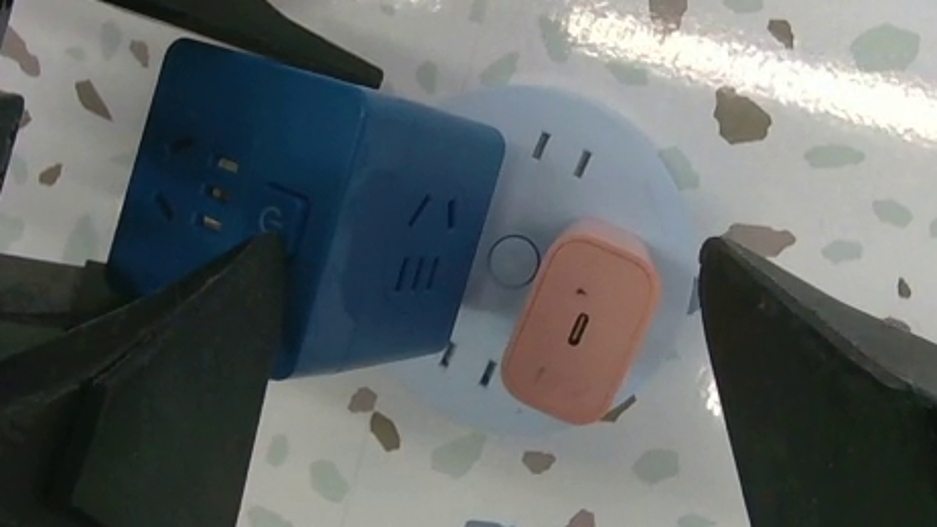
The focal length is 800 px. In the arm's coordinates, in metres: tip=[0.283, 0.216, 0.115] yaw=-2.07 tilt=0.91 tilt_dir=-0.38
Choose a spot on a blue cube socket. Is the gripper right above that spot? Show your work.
Blue cube socket: pixel (372, 181)
Going straight down, the gripper lands at: (544, 227)
Error right in the image ~ -0.025 m
Error up in the image ~ 0.015 m
Image right, in the arm's axes = (cos(yaw), sin(yaw)) = (cos(-2.07), sin(-2.07)) = (-0.479, -0.878)
Image up, in the arm's axes = (-sin(yaw), cos(yaw)) = (0.878, -0.479)
Move = error right * image right + error up * image up = -0.025 * (-0.479, -0.878) + 0.015 * (0.878, -0.479) = (0.025, 0.015) m
Goal = tip + move = (0.283, 0.216) + (0.025, 0.015) = (0.308, 0.231) m
Distance to move = sqrt(0.025**2 + 0.015**2) = 0.029 m
Lined up (within 0.02 m)? 0.029 >= 0.02, so no
